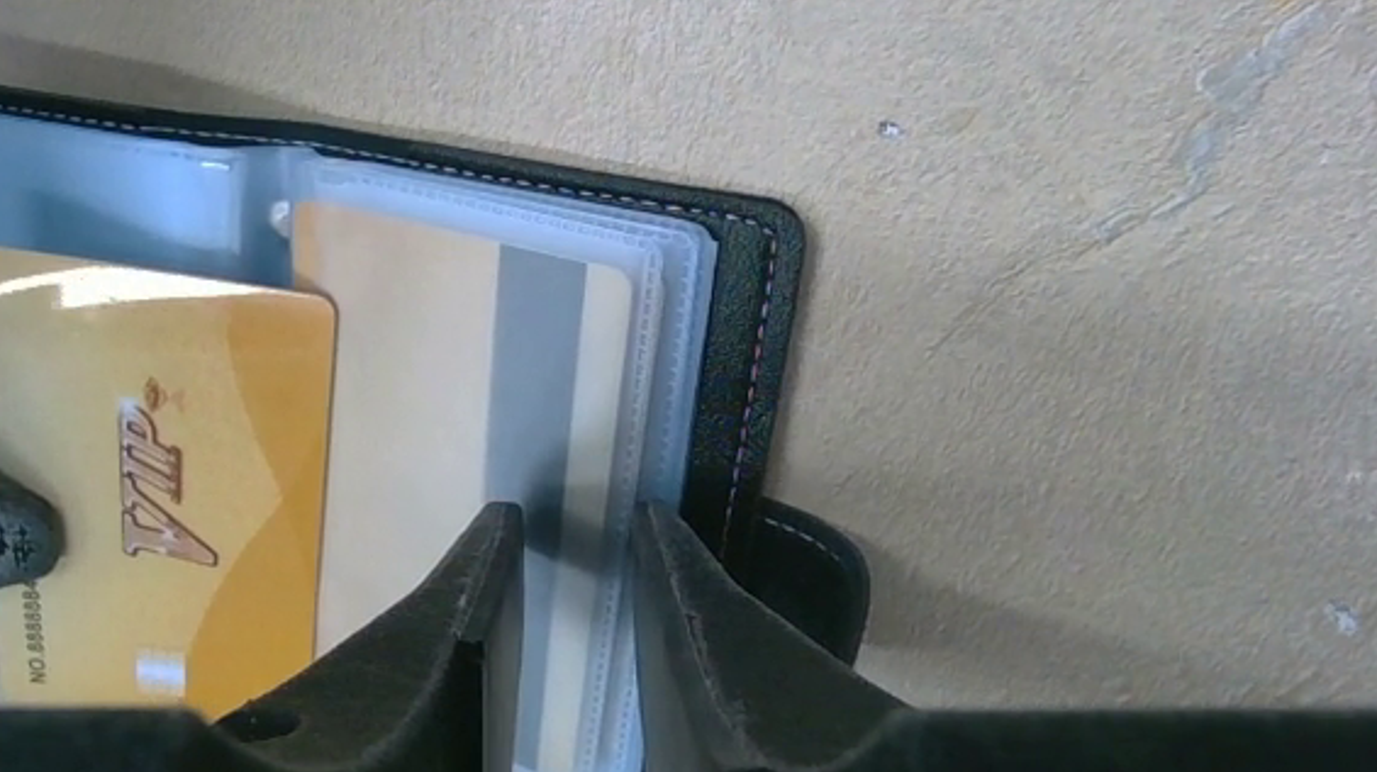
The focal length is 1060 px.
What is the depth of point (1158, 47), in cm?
11.4
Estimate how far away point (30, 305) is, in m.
0.154
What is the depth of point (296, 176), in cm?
15.3
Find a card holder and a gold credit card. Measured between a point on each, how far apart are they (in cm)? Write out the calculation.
Card holder: pixel (793, 561), depth ≈ 14.9 cm
Gold credit card: pixel (147, 371), depth ≈ 15.9 cm
Difference in the image plane ≈ 9.9 cm
Depth difference = 15.9 - 14.9 = 1.0 cm
Straight-line distance = sqrt(difference in the image plane^2 + depth difference^2) = sqrt(9.9^2 + 1.0^2) = 10.0 cm
